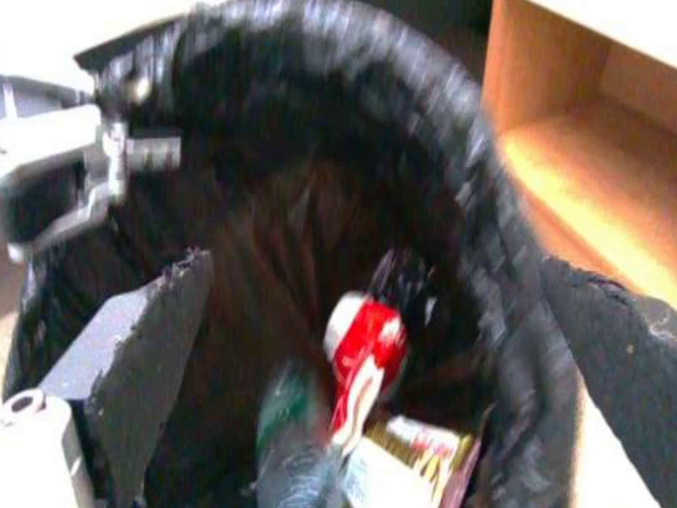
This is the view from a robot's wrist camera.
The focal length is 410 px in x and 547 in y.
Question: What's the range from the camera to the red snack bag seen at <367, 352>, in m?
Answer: 0.300 m

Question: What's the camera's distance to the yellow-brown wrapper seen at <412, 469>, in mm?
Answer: 268 mm

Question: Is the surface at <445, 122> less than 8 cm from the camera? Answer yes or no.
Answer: no

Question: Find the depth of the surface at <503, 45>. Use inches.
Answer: 26.5 in

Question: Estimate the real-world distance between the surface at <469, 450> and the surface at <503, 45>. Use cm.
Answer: 58.1 cm

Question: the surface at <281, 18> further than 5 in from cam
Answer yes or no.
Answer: yes

